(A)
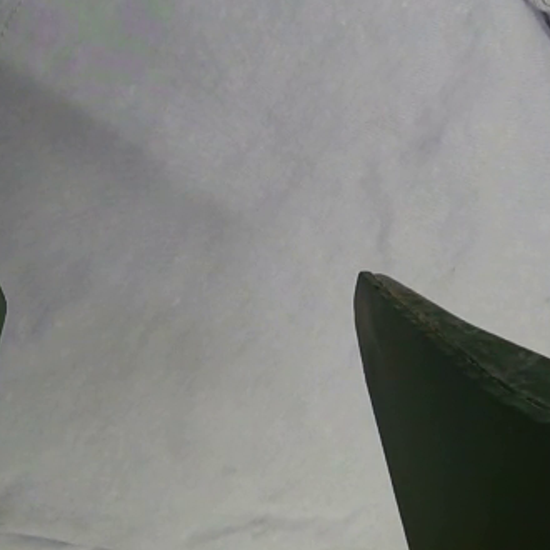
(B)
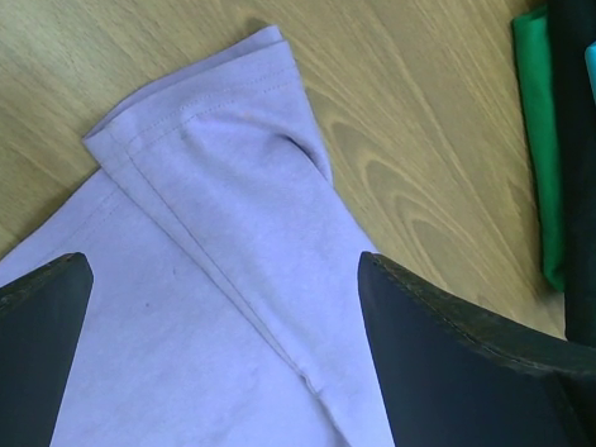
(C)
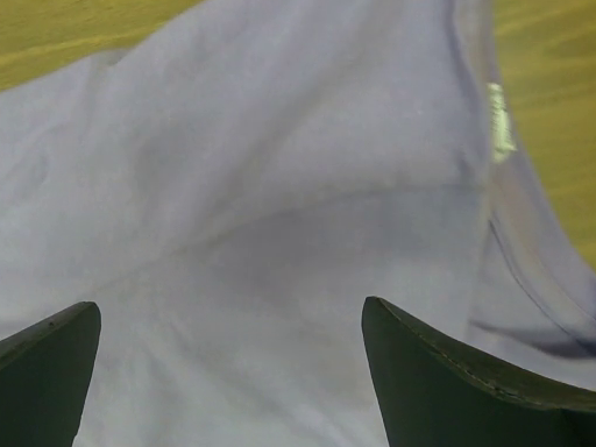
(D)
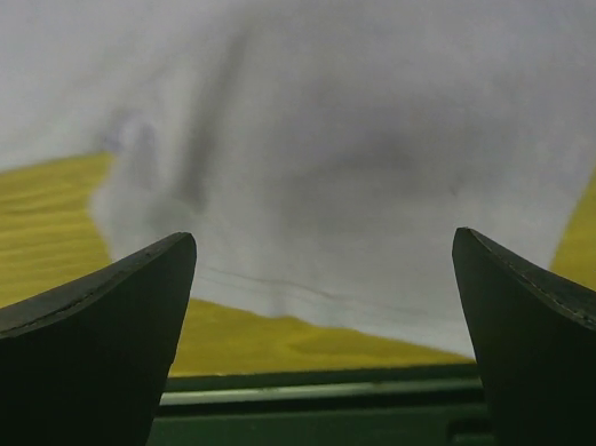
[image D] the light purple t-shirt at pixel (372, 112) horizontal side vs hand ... right
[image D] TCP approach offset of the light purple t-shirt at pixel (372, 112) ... 5 cm
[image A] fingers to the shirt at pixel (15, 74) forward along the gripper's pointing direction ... 6 cm
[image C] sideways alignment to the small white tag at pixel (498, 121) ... 11 cm right
